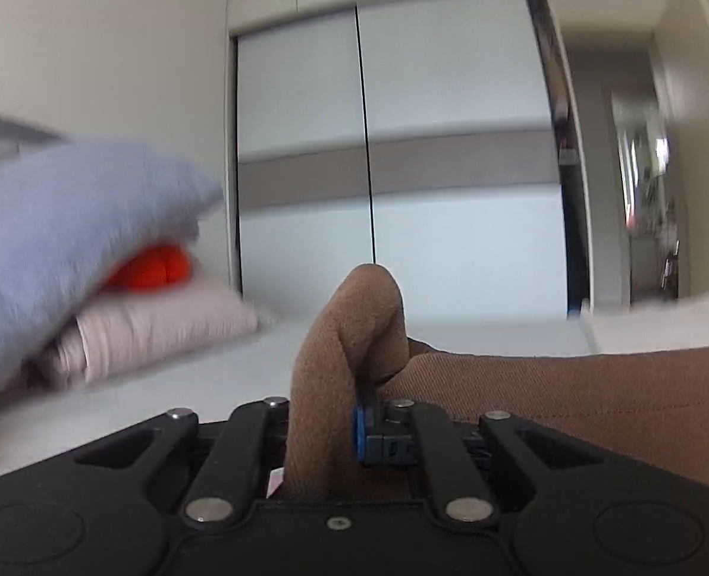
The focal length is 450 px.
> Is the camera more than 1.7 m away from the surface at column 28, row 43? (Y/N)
N
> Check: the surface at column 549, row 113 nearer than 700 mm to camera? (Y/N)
N
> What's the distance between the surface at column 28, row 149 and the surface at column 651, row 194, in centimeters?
453.7 cm
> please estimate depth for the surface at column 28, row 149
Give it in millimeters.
1033 mm
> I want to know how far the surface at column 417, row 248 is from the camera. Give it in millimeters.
1999 mm
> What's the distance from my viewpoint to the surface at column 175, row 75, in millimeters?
1807 mm
